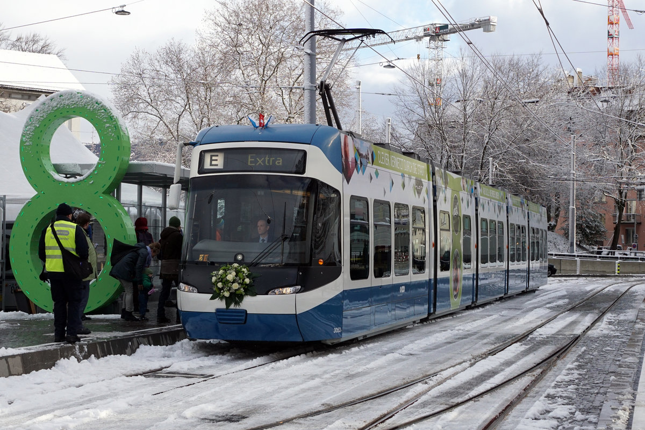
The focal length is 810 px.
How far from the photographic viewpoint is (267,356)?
10438 mm

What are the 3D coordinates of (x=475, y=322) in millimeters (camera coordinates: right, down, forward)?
(2993, 2102, 15719)

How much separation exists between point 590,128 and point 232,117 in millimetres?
29037

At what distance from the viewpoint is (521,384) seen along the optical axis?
8.75 metres

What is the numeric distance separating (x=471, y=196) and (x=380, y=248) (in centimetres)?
699

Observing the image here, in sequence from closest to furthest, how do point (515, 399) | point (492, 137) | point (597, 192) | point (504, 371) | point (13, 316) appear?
point (515, 399), point (504, 371), point (13, 316), point (492, 137), point (597, 192)

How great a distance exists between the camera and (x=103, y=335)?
10891 millimetres

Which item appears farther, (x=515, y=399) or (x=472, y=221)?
(x=472, y=221)

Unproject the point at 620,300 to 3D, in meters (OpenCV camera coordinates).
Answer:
(8.82, 2.54, 23.86)

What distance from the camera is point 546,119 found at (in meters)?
47.8

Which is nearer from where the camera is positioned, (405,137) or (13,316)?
(13,316)

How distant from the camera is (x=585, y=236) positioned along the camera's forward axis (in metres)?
65.7

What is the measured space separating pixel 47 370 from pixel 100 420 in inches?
111

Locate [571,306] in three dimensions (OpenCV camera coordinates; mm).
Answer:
(6410, 2363, 20781)

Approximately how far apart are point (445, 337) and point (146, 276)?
495 centimetres

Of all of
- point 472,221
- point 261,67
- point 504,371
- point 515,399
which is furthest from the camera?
point 261,67

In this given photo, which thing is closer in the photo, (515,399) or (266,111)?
(515,399)

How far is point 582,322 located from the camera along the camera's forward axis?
53.6 ft

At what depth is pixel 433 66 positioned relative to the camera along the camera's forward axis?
47.2m

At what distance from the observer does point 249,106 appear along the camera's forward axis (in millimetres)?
38844

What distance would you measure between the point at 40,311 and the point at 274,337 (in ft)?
22.5

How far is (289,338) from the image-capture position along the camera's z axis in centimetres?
1020

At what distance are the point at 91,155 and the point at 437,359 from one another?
16036 mm
